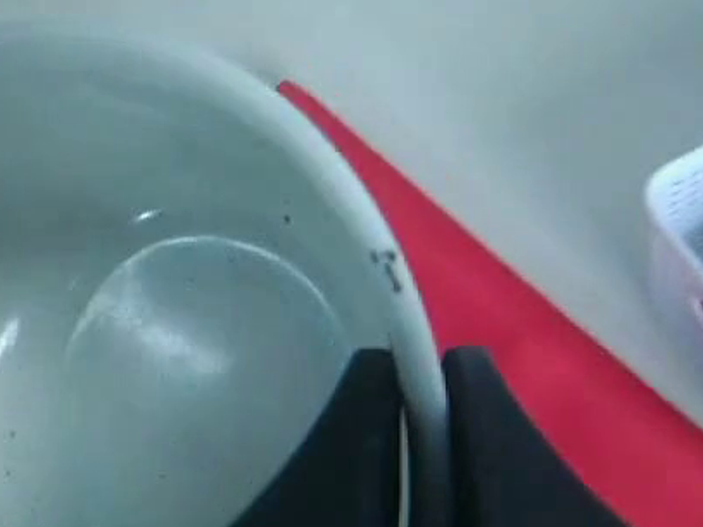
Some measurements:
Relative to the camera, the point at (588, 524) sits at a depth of 8 centimetres.
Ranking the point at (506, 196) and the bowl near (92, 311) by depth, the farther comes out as the point at (506, 196).
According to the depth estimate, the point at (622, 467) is 38 centimetres from the camera.
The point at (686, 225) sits 40 centimetres from the camera.
